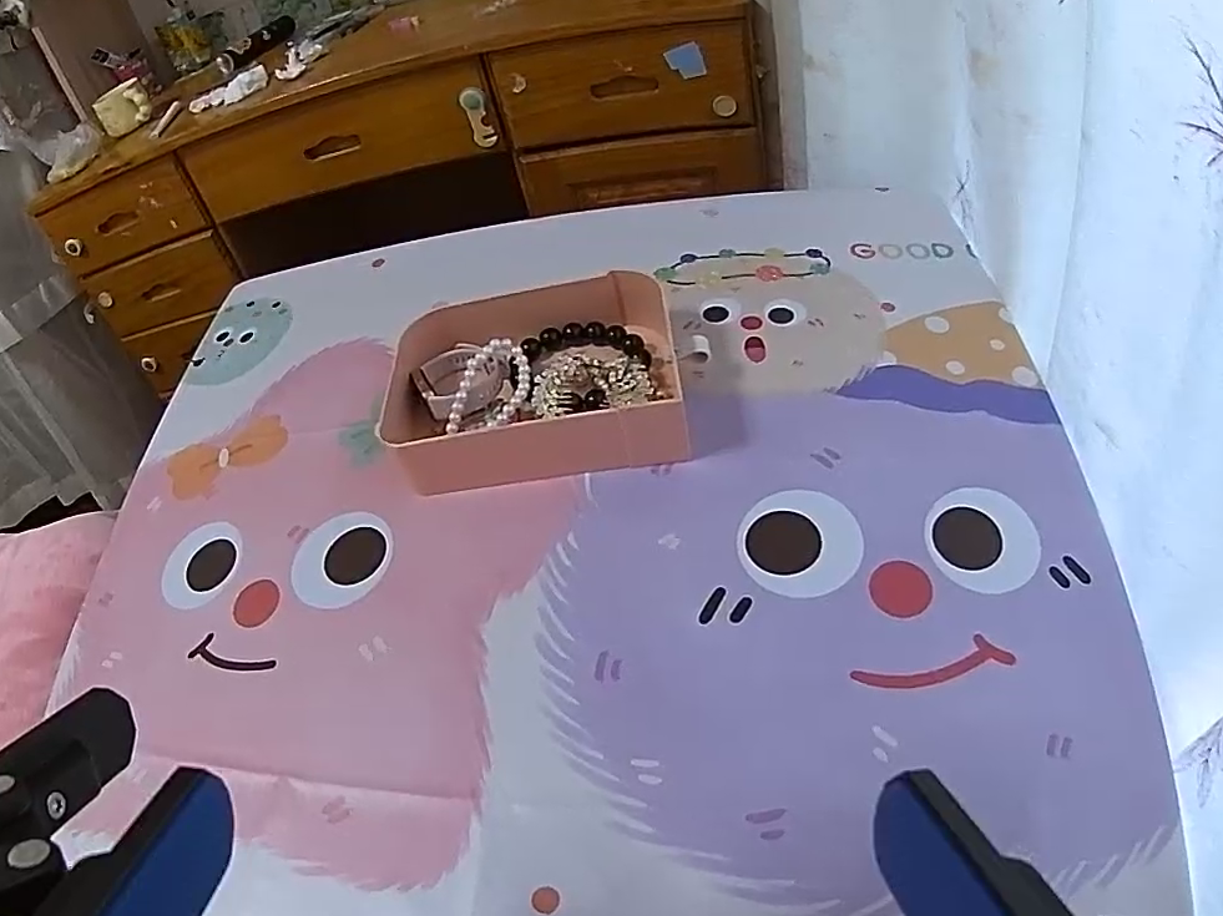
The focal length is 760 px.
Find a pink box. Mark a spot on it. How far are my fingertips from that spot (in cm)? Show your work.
Where the fingertips would meet: pixel (561, 761), depth ~ 12.9 cm
Pink box: pixel (616, 439), depth ~ 41.9 cm
Forward = object depth - fingertip depth = 41.9 - 12.9 = 29.0 cm
Right of the fingertips ~ 3.3 cm
Down from the fingertips ~ -9.9 cm
Straight-line distance = sqrt(forward**2 + right**2 + down**2) = sqrt(29.0**2 + 3.3**2 + (-9.9)**2) = 30.8 cm
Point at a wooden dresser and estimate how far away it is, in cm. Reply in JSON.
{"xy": [616, 90], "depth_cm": 85.8}
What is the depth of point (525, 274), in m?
0.57
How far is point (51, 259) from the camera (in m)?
1.14
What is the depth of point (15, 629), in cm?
66.4
